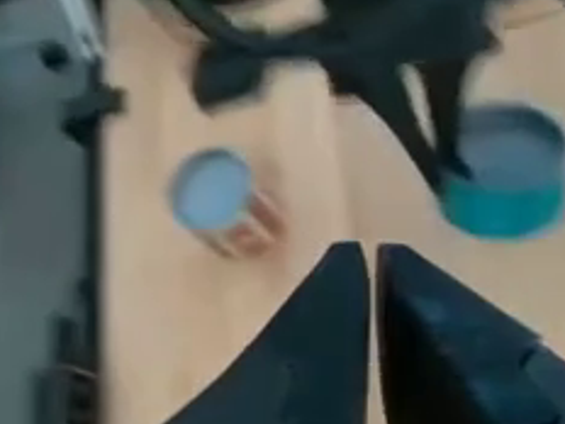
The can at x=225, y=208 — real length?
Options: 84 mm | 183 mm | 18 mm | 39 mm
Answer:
84 mm
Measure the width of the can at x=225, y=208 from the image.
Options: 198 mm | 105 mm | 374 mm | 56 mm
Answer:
56 mm
